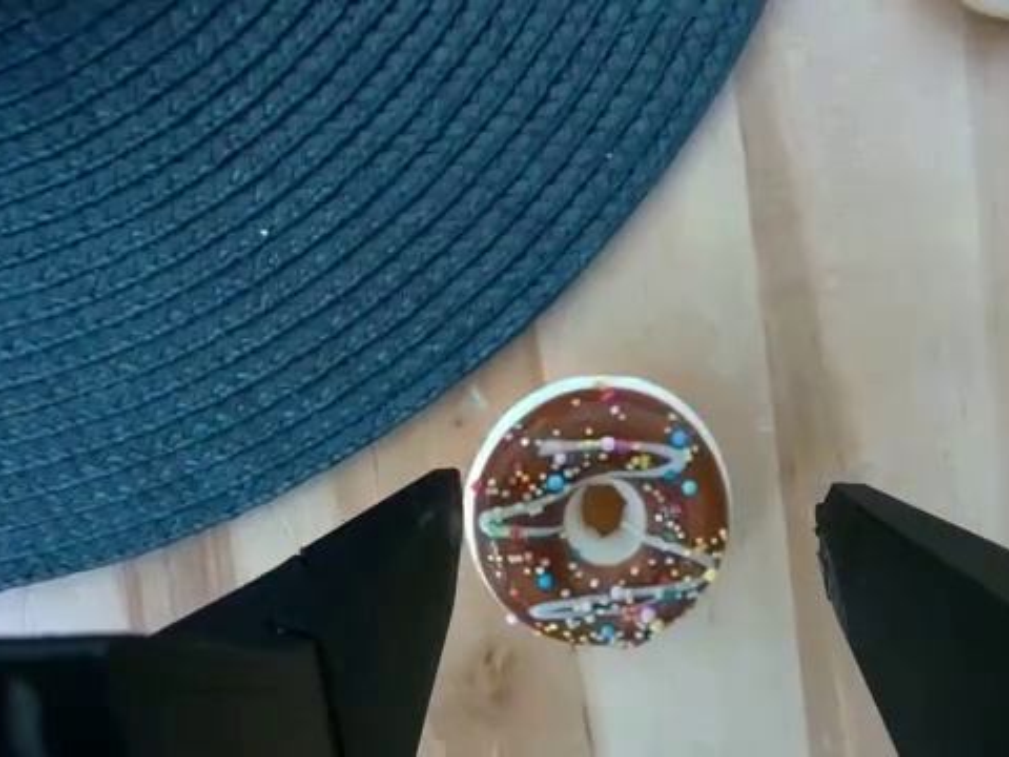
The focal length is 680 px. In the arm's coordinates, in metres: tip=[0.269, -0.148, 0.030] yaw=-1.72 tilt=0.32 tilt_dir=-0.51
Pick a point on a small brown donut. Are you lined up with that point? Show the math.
Small brown donut: pixel (598, 512)
Going straight down, the gripper lands at: (641, 496)
Offset right in the image ≈ -0.007 m
Offset up in the image ≈ -0.003 m
Image right, in the arm's axes = (cos(yaw), sin(yaw)) = (cos(-1.72), sin(-1.72)) = (-0.149, -0.989)
Image up, in the arm's axes = (-sin(yaw), cos(yaw)) = (0.989, -0.149)
Move = offset right × image right + offset up × image up = -0.007 × (-0.149, -0.989) + (-0.003) × (0.989, -0.149) = (-0.002, 0.007) m
New position = tip + move = (0.269, -0.148) + (-0.002, 0.007) = (0.267, -0.141) m
Length of the move = √((-0.002)² + 0.007²) = 0.007 m
Lined up (within 0.02 m)? 0.007 < 0.02, so yes
